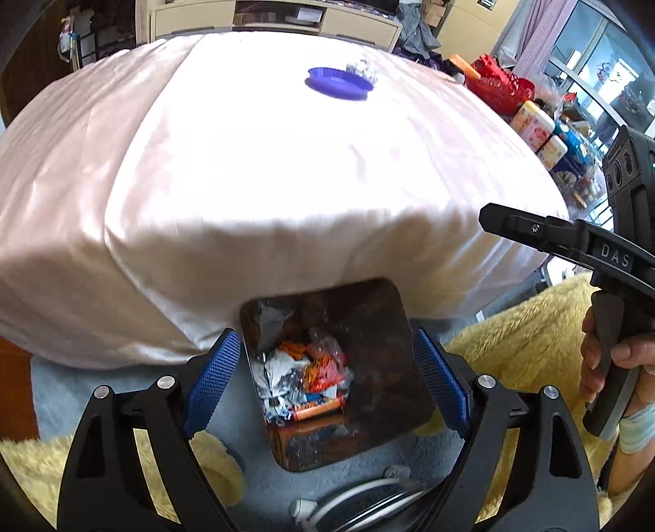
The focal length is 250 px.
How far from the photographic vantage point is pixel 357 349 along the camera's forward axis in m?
0.409

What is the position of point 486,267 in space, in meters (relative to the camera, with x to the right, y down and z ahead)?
(0.211, 0.005, 0.290)

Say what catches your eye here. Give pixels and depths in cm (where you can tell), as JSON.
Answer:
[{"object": "red basket", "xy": [500, 84], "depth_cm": 38.2}, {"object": "white cable", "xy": [341, 496]}, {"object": "yellow fluffy rug", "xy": [524, 327], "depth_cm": 24.6}, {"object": "dark bin", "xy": [381, 327], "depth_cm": 34.1}]

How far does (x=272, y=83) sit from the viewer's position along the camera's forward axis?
210mm

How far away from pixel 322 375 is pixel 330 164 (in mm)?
371

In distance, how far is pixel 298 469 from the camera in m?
0.186

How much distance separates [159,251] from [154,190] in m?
0.036

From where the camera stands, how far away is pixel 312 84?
0.228 metres

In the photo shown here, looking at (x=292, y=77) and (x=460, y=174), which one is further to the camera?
(x=292, y=77)

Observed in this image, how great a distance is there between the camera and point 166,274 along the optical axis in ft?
0.461

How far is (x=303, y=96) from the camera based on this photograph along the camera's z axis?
206 mm

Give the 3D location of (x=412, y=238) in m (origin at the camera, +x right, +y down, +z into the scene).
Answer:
(0.064, -0.020, 0.187)

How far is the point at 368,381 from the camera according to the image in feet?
1.275

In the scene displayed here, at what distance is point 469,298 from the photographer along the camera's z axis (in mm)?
383

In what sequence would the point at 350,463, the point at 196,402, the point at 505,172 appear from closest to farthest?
the point at 196,402
the point at 505,172
the point at 350,463

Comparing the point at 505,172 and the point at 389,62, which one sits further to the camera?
the point at 389,62

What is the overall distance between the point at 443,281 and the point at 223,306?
257mm

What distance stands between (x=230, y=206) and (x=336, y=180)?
6.8 cm
